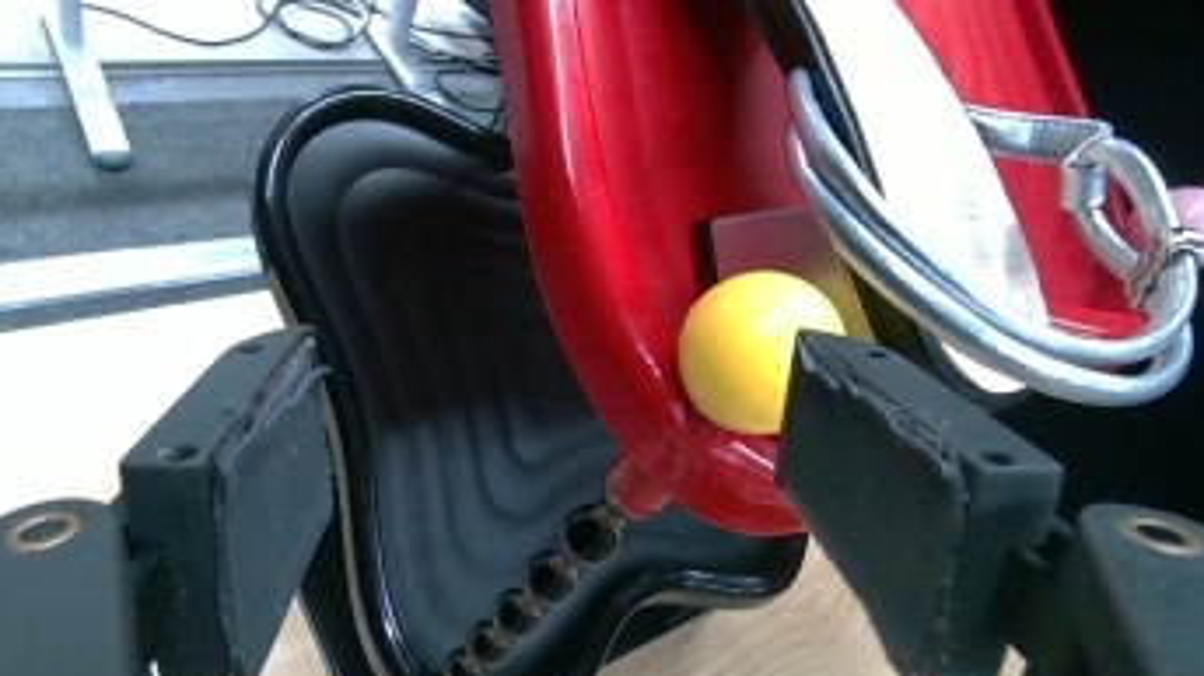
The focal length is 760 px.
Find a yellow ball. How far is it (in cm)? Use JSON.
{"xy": [747, 316], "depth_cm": 13.9}
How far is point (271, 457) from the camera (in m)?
0.088
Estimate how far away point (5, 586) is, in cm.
6.2
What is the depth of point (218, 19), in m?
1.791
